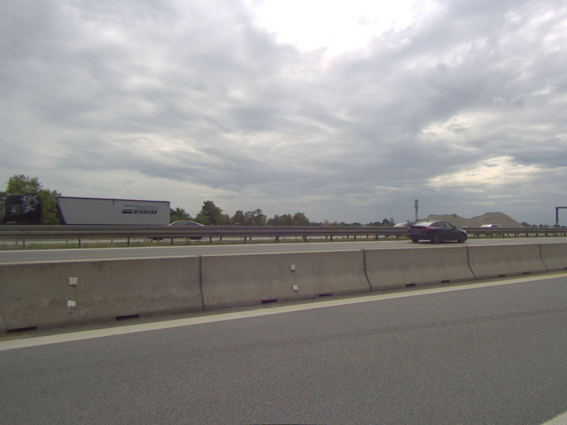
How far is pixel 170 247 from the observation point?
48.6ft

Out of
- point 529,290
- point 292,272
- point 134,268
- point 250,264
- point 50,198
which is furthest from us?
point 50,198

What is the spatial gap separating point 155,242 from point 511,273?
14.6 m

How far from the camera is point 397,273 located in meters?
7.74

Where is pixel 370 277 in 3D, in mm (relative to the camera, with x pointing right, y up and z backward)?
(1834, -1319, -7300)

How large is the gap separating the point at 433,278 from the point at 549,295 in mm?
2171

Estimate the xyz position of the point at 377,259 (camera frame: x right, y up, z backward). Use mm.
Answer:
(2058, -988, -7604)

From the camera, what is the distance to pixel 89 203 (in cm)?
3139

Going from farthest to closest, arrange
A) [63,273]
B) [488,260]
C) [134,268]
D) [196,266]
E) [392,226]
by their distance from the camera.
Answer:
1. [392,226]
2. [488,260]
3. [196,266]
4. [134,268]
5. [63,273]

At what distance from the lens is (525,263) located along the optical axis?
1022cm

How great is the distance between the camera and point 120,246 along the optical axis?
14640 mm

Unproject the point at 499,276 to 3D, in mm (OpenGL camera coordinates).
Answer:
(5584, -1590, -8975)

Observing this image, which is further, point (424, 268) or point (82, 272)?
point (424, 268)

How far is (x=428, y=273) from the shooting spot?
26.8 ft

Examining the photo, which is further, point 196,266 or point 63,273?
point 196,266

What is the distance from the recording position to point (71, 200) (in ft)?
104

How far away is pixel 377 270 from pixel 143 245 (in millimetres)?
11359

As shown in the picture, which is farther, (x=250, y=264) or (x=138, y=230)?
(x=138, y=230)

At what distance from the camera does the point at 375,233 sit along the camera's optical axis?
2447 centimetres

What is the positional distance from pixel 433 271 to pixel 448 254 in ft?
2.52

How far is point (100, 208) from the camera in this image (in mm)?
31828

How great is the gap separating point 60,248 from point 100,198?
66.3 ft

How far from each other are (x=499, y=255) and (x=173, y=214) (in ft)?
101
